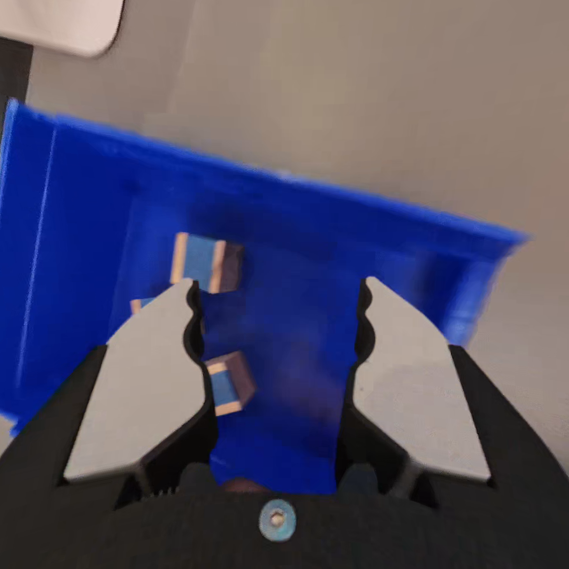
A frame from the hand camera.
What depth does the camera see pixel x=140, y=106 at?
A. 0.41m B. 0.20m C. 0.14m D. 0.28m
D
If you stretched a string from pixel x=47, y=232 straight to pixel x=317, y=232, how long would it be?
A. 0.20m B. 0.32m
A
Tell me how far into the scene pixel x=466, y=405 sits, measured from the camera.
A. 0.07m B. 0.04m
A
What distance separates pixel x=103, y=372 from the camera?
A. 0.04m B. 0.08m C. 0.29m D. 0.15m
B
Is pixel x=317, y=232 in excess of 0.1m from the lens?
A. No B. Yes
B
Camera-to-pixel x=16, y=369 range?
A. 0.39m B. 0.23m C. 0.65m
B
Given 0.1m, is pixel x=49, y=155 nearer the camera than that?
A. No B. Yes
A
